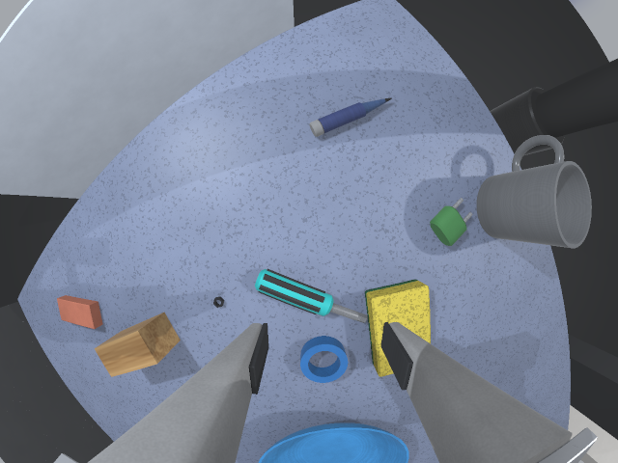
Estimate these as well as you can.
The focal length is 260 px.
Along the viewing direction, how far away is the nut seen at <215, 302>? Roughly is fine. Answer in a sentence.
The camera's distance to the nut seen at <215, 302> comes out to 10 inches.
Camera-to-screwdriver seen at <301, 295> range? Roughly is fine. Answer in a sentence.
From where the picture was taken, the screwdriver seen at <301, 295> is about 9 inches away.
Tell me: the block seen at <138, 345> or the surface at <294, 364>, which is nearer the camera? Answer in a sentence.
Of the block seen at <138, 345> and the surface at <294, 364>, the camera is closer to the block seen at <138, 345>.
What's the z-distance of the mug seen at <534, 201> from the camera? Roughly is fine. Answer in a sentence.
From where the picture was taken, the mug seen at <534, 201> is about 6 inches away.
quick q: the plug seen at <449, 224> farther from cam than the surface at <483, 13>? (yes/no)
No
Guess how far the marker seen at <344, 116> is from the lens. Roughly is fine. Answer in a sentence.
Measured from the camera, the marker seen at <344, 116> is 9 inches away.
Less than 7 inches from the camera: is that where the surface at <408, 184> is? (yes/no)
No
